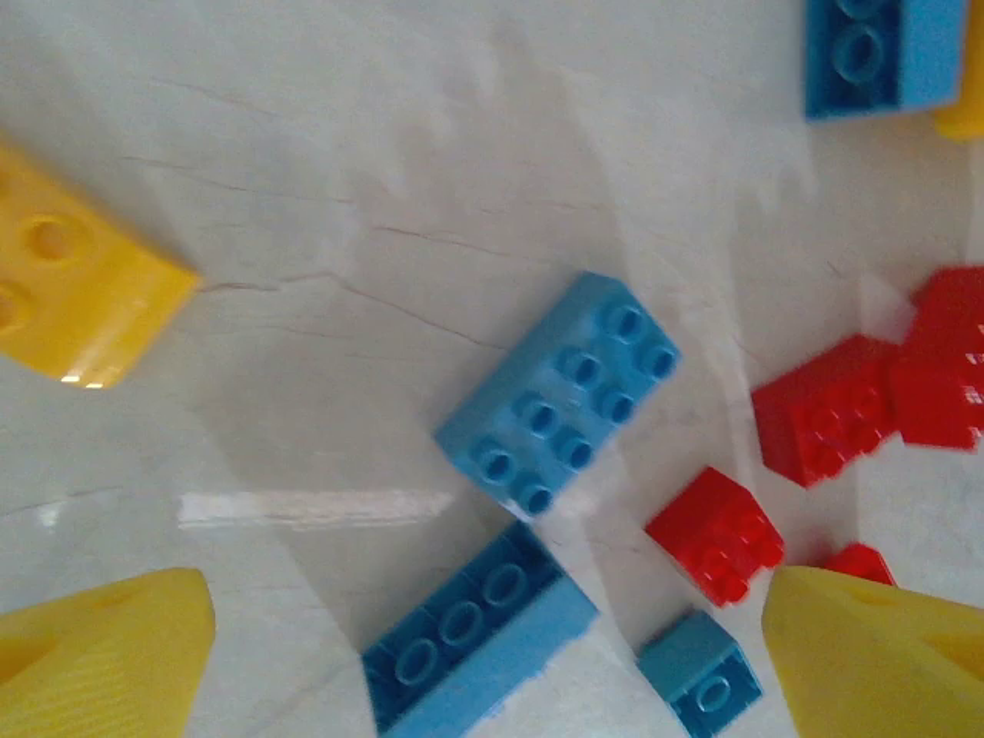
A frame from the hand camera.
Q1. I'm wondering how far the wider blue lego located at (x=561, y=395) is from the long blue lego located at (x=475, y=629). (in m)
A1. 0.068

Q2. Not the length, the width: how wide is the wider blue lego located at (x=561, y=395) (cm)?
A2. 3.5

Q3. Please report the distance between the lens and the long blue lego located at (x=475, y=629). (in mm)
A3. 162

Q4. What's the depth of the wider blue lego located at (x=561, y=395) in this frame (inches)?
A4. 6.1

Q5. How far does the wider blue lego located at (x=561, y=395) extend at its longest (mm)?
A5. 61

